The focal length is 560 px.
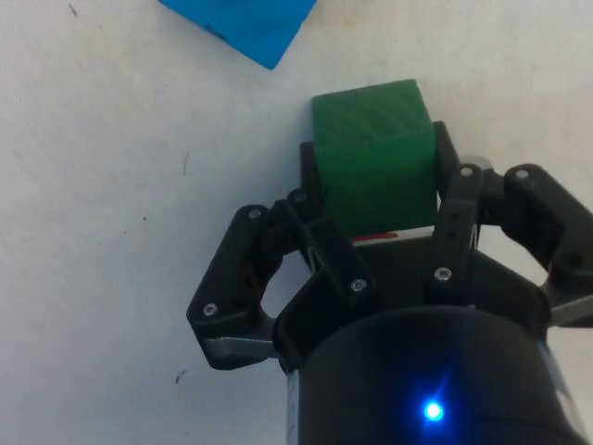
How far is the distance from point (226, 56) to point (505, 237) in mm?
186

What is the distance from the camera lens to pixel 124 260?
1.058ft

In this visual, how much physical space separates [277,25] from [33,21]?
0.377 feet

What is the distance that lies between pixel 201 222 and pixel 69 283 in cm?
9.2

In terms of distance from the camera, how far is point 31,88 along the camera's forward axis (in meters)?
0.257

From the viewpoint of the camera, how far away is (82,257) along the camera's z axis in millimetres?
320

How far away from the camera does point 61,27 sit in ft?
0.789

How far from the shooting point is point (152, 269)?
327 millimetres

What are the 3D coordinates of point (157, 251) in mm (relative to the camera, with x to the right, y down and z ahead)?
(-80, 11, 319)

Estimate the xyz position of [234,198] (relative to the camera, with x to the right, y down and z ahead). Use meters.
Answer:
(-0.034, -0.018, 0.297)

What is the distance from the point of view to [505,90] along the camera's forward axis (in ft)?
0.868

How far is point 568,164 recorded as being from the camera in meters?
0.293

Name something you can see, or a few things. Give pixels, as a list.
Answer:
- green block [374,149]

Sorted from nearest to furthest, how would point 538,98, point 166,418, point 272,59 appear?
point 272,59 < point 538,98 < point 166,418

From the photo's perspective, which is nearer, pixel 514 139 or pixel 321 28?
pixel 321 28

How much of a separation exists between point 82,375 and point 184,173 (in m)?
0.183

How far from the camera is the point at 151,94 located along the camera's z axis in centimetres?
26.0

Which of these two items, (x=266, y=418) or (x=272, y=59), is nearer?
(x=272, y=59)
